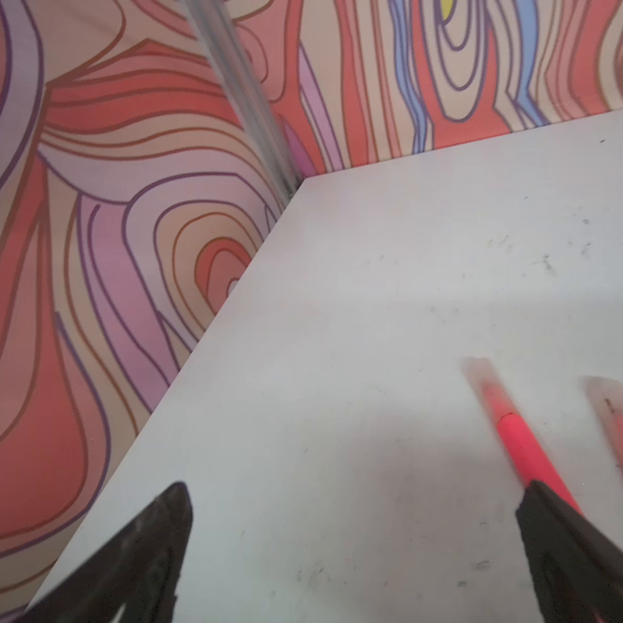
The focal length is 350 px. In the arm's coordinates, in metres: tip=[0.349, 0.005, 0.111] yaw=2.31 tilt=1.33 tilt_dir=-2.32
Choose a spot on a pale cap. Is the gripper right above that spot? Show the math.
Pale cap: at (483, 383)
Spot straight below the gripper: (422, 597)
Offset right in the image ≈ 0.053 m
Offset up in the image ≈ 0.087 m
Image right, in the arm's axes = (cos(yaw), sin(yaw)) = (cos(2.31), sin(2.31)) = (-0.674, 0.739)
Image up, in the arm's axes = (-sin(yaw), cos(yaw)) = (-0.739, -0.674)
Move = offset right * image right + offset up * image up = 0.053 * (-0.674, 0.739) + 0.087 * (-0.739, -0.674) = (-0.100, -0.019) m
New position = tip + move = (0.349, 0.005) + (-0.100, -0.019) = (0.249, -0.014) m
Length of the move = sqrt((-0.100)^2 + (-0.019)^2) = 0.102 m
Lined up (within 0.02 m)? 0.102 >= 0.02, so no
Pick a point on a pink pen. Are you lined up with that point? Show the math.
Pink pen: at (523, 448)
Spot straight below the gripper: (422, 597)
Offset right in the image ≈ 0.060 m
Offset up in the image ≈ 0.047 m
Image right, in the arm's axes = (cos(yaw), sin(yaw)) = (cos(2.31), sin(2.31)) = (-0.674, 0.739)
Image up, in the arm's axes = (-sin(yaw), cos(yaw)) = (-0.739, -0.674)
Move = offset right * image right + offset up * image up = 0.060 * (-0.674, 0.739) + 0.047 * (-0.739, -0.674) = (-0.075, 0.013) m
New position = tip + move = (0.349, 0.005) + (-0.075, 0.013) = (0.274, 0.018) m
Length of the move = sqrt((-0.075)^2 + 0.013^2) = 0.076 m
Lined up (within 0.02 m)? 0.076 >= 0.02, so no
